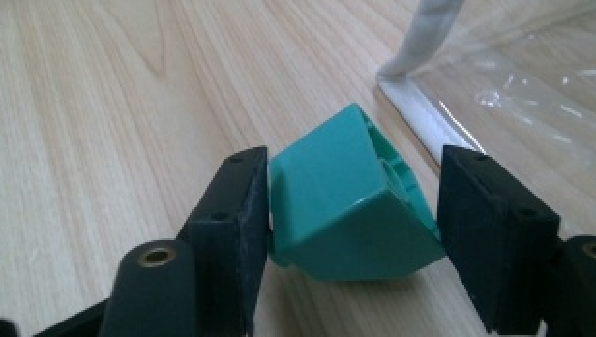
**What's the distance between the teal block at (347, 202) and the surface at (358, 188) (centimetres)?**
0.3 centimeters

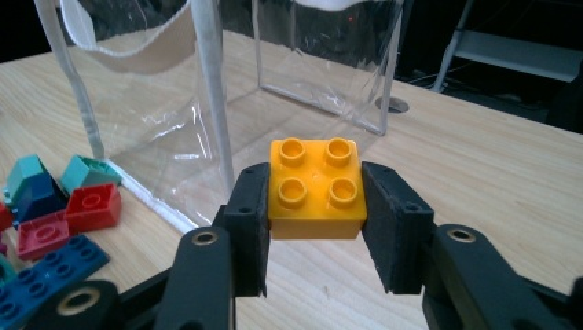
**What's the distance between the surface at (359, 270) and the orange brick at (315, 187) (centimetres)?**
15.0 centimeters

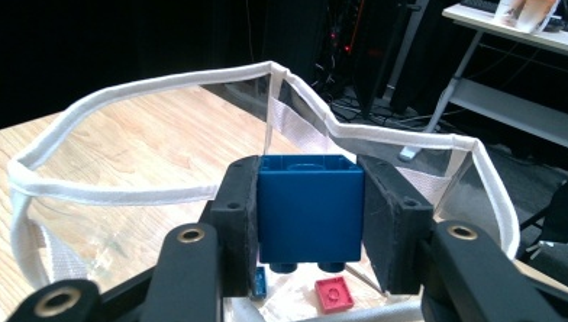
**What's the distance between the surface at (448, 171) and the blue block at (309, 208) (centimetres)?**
18.4 centimeters

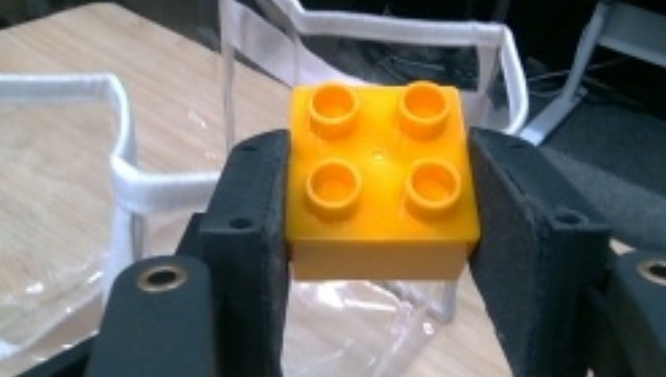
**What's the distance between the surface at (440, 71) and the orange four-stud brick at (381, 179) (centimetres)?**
20.8 centimeters

